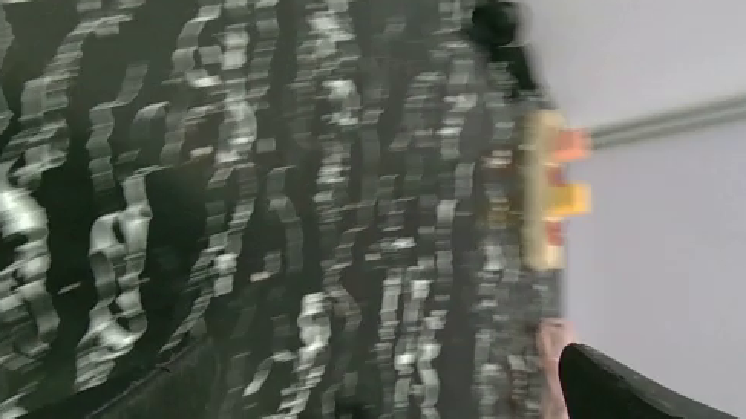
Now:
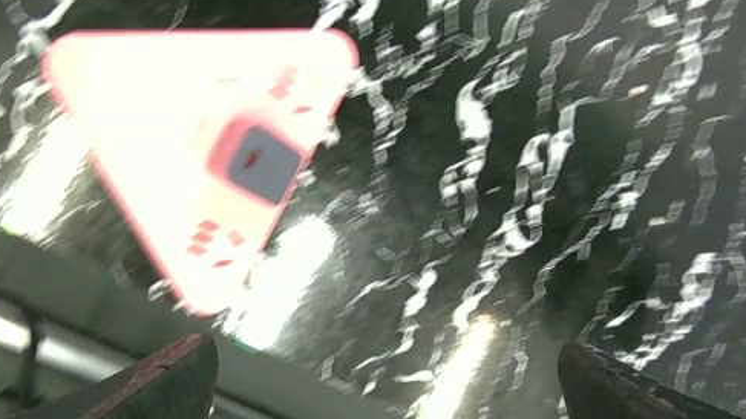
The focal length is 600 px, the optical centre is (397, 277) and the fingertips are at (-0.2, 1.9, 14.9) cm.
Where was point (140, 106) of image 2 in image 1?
out of view
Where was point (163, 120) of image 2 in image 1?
out of view
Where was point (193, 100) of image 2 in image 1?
out of view
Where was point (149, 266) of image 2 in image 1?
out of view
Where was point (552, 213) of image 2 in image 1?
[150, 296]
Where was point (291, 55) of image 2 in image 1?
out of view
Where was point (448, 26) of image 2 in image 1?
out of view
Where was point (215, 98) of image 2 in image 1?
out of view
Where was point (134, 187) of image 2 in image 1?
out of view
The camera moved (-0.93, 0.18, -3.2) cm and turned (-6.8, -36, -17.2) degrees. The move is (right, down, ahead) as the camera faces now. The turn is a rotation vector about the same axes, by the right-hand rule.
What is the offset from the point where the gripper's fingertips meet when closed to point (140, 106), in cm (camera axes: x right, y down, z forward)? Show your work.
In image 1: out of view, so can't triangulate
Depth ~ 25.1 cm
Right of the camera ~ -10.9 cm
Down from the camera ~ -7.3 cm
From the fingertips = (right, down, depth) - fingertips = (-10.9, -7.3, 25.1) - (-0.2, 1.9, 14.9) = (-10.7, -9.2, 10.2) cm
Is that point where the fingertips would close? no
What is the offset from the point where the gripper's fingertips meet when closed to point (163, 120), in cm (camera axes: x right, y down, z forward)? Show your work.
In image 1: out of view, so can't triangulate
Depth ~ 25.7 cm
Right of the camera = (x - centre x) * depth / focal length = (163 - 397) * 25.7 / 600 = -10.0 cm
Down from the camera = (y - centre y) * depth / focal length = (120 - 277) * 25.7 / 600 = -6.7 cm
From the fingertips = (right, down, depth) - fingertips = (-10.0, -6.7, 25.7) - (-0.2, 1.9, 14.9) = (-9.8, -8.6, 10.8) cm
Is that point where the fingertips would close? no
